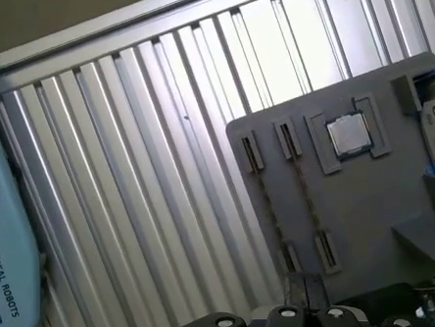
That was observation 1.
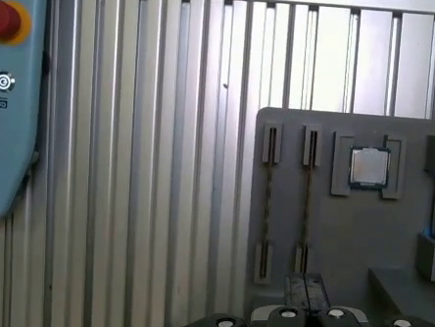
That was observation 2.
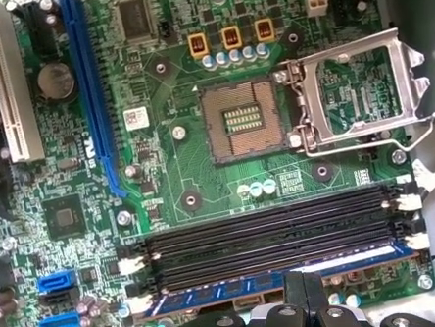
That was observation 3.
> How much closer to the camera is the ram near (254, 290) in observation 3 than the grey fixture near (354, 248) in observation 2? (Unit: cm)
17.7 centimetres.
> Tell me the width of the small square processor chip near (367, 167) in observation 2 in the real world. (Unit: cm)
3.4 centimetres.
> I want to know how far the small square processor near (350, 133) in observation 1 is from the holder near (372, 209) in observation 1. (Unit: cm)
7.6 centimetres.
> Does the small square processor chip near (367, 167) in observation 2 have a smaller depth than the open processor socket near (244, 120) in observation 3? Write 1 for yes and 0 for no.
0
